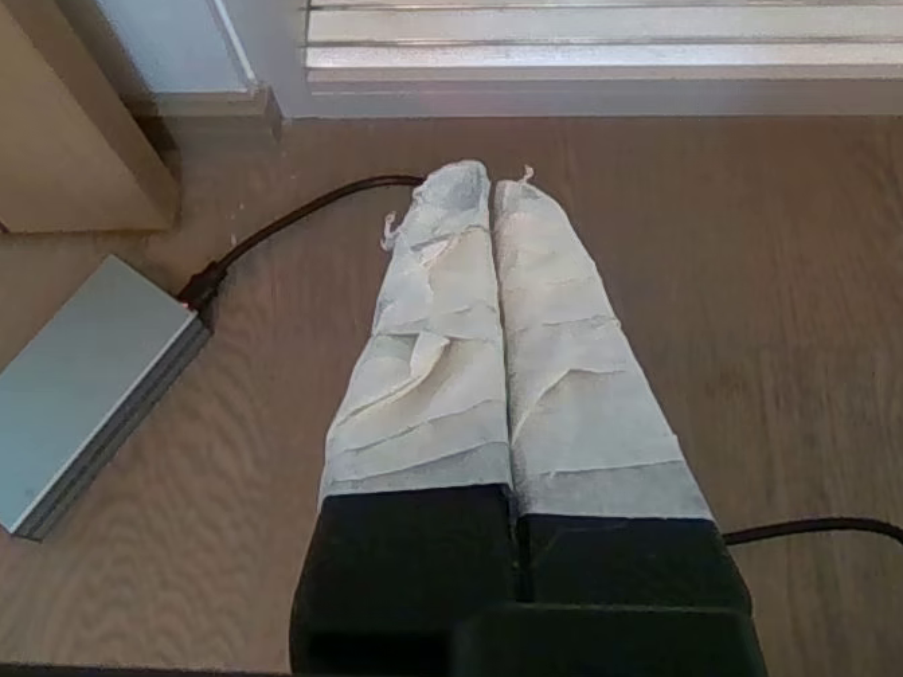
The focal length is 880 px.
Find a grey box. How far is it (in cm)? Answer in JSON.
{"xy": [24, 452], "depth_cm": 66.0}
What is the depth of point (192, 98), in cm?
78.0
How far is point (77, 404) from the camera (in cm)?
67.6
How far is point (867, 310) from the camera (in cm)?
72.3
